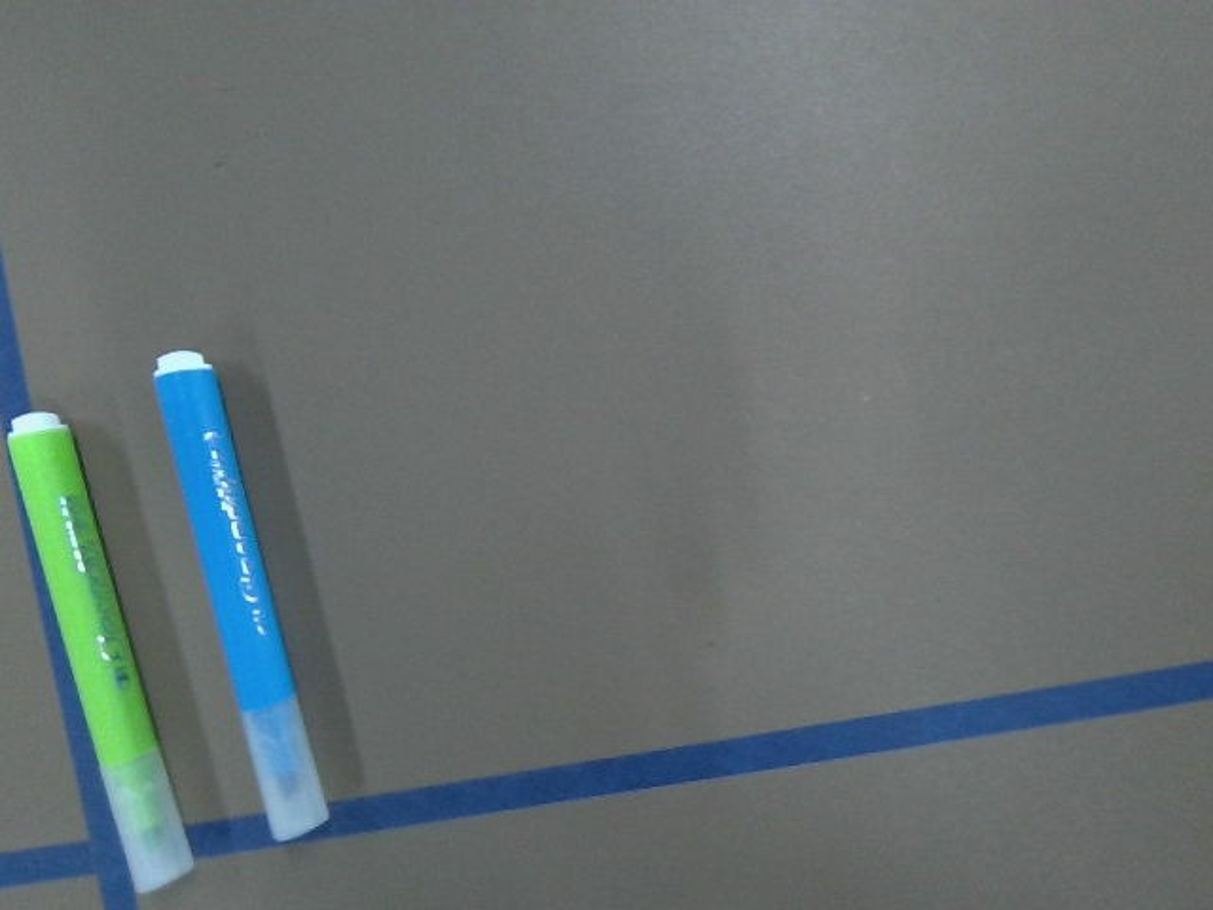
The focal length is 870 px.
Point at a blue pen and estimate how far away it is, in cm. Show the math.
Pixel: (186, 383)
Endpoints: (178, 350), (301, 834)
Size in pixels = √((301 - 178)² + (834 - 350)²) = 499 px
Actual size ≈ 12.9 cm
Distance = focal length × actual size / size in pixels = 870 × 12.9 / 499 = 22.5 cm
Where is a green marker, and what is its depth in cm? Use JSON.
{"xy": [72, 560], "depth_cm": 22.5}
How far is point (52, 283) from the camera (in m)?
0.24
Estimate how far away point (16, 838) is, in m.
0.24
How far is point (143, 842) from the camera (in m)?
0.23
